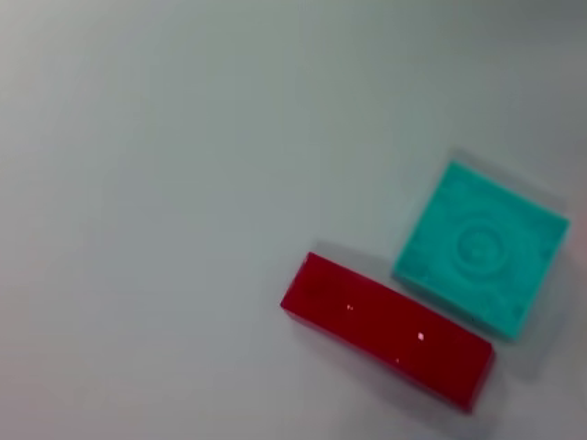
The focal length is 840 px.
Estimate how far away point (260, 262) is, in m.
0.208
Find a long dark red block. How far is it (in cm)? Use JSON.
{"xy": [342, 302], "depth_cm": 19.4}
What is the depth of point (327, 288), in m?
0.196
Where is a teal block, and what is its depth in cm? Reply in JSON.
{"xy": [478, 253], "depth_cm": 19.8}
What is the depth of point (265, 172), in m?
0.216
